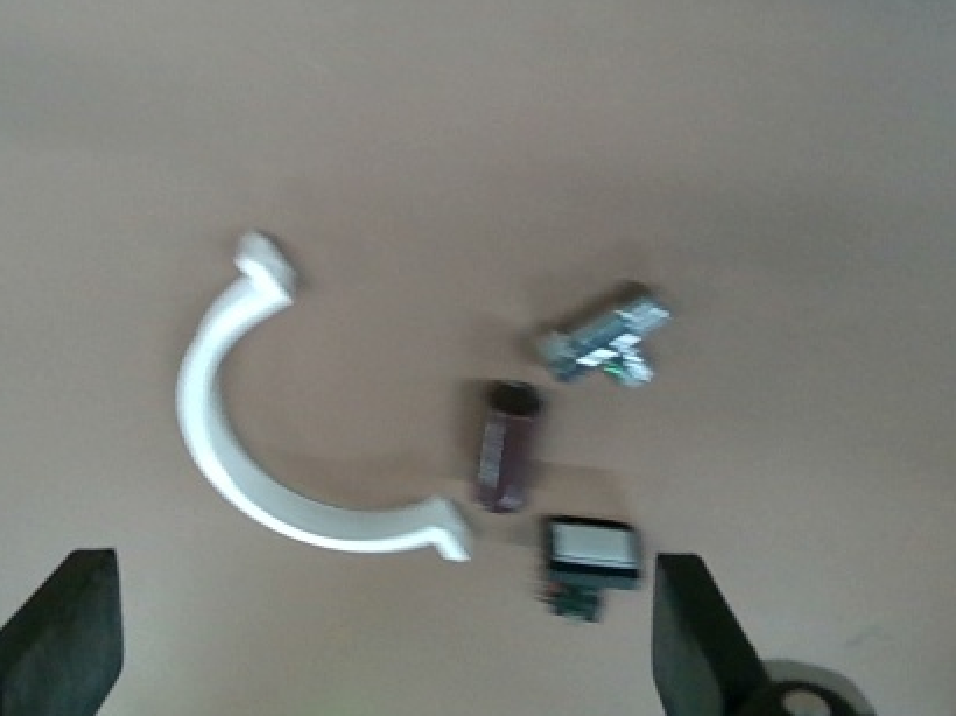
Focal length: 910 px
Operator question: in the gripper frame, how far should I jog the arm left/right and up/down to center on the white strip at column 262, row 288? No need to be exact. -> Move 3 in to the left and 1 in up.
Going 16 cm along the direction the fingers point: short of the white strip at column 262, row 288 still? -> Yes.
